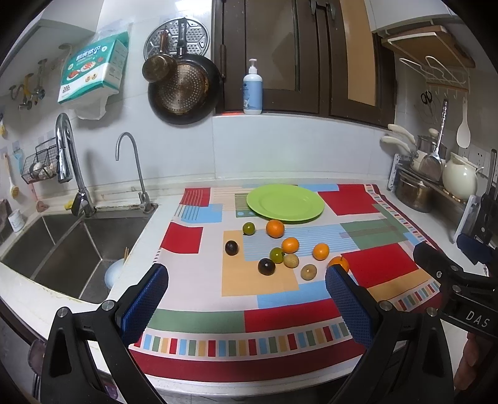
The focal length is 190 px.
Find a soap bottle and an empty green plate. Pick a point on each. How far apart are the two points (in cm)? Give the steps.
Soap bottle: at (252, 88), depth ≈ 48.2 cm
Empty green plate: at (285, 202), depth ≈ 53.9 cm
Difference in the image plane ≈ 35.0 cm
Depth difference = 53.9 − 48.2 = 5.7 cm
Total distance = √(difference in the image plane² + depth difference²) = √(35.0² + 5.7²) = 35.5 cm
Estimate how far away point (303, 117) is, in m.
0.532
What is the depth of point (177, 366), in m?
0.169
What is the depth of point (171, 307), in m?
0.252
